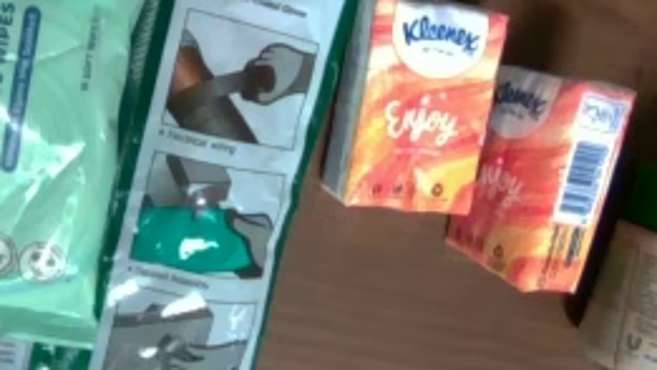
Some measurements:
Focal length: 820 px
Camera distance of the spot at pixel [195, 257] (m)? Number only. 0.278
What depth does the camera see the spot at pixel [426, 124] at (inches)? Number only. 11.3
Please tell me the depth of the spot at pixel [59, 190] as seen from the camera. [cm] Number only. 24.1
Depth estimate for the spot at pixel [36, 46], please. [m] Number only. 0.225
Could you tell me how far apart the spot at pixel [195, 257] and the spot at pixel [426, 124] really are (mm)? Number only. 92
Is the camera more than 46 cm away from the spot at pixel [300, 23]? no
